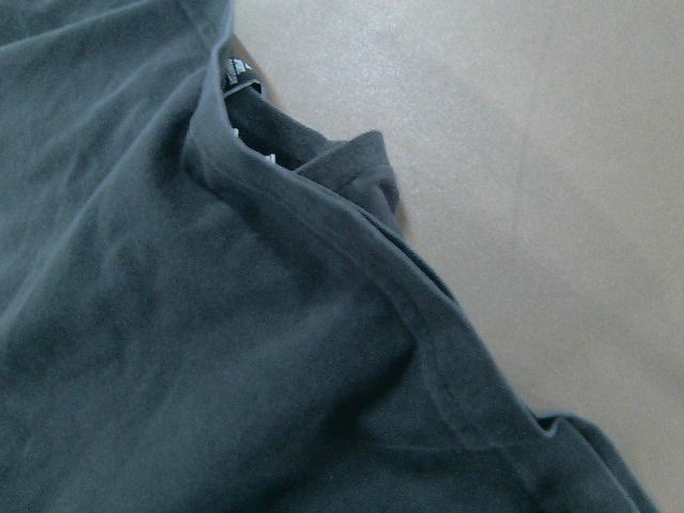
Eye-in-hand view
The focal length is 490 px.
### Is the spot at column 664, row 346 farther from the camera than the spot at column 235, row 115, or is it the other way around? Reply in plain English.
That would be the spot at column 235, row 115.

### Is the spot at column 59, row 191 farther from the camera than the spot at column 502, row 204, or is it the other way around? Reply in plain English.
That would be the spot at column 59, row 191.

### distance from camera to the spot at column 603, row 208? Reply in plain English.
Roughly 16.4 cm from the viewpoint.

